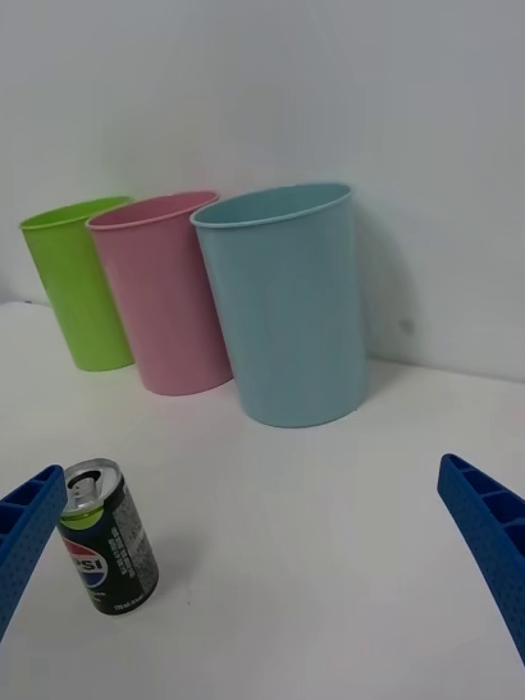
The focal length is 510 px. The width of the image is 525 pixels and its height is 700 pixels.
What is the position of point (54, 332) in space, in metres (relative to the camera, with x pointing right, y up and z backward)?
(-0.382, 0.033, -0.913)

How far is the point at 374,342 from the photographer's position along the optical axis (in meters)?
0.620

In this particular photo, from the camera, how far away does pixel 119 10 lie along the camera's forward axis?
60.7 centimetres

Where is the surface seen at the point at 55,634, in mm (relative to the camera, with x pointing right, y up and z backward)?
(-148, -204, -360)

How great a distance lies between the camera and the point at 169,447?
0.539m

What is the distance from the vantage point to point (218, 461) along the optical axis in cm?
50.5

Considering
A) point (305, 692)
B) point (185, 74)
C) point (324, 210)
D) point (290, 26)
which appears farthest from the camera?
point (185, 74)

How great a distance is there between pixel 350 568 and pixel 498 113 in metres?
0.402

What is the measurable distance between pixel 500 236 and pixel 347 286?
0.155 metres

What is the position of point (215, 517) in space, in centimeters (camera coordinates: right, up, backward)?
(-4.0, -14.4, -43.7)

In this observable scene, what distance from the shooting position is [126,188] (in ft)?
2.465

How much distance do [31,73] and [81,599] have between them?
75.4 cm

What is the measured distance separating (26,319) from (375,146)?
2.606 ft

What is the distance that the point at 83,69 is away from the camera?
2.251ft

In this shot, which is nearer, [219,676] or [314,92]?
[219,676]

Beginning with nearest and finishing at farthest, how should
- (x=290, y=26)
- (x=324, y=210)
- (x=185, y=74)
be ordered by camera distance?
(x=324, y=210) → (x=290, y=26) → (x=185, y=74)

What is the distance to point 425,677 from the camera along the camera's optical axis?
0.297 metres

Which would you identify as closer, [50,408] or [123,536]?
[123,536]

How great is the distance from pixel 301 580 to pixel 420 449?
0.563ft

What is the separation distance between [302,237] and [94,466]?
250mm

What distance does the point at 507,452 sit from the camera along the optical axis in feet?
1.466

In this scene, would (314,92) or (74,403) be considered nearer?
(314,92)

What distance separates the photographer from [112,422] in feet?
1.971
